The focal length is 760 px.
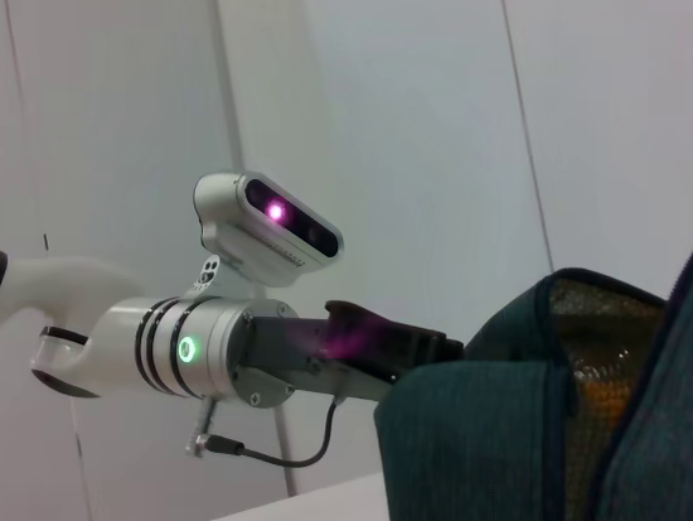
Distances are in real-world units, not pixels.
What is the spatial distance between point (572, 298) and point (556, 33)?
403 mm

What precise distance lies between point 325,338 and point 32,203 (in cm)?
117.3

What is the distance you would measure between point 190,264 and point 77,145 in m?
0.297

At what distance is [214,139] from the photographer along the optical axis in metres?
1.465

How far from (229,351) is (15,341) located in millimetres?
1111

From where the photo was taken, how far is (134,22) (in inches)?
56.27

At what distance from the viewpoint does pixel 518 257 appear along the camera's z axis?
2.456 ft

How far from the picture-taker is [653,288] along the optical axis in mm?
617

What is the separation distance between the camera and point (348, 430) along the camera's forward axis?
1.225m

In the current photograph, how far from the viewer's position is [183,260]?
1.445m

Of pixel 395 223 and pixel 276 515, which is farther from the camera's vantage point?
pixel 395 223

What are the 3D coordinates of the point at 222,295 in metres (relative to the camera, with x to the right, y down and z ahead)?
(-0.070, 0.020, 0.430)

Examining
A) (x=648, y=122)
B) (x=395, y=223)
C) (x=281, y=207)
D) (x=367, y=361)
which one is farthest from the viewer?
(x=395, y=223)

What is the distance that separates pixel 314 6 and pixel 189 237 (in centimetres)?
56.8

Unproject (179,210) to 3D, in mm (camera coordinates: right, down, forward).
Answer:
(-317, -96, 1444)

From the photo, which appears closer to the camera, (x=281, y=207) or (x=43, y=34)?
(x=281, y=207)

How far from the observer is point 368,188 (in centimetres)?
98.0

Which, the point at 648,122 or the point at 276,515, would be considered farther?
the point at 276,515

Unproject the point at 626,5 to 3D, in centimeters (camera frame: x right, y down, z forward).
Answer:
(21.5, -19.5, 59.5)

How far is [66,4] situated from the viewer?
1.395 meters

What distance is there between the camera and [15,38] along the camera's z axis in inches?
53.95

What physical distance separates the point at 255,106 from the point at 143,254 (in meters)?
0.361

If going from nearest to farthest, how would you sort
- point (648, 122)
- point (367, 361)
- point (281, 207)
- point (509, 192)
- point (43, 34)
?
point (367, 361)
point (281, 207)
point (648, 122)
point (509, 192)
point (43, 34)
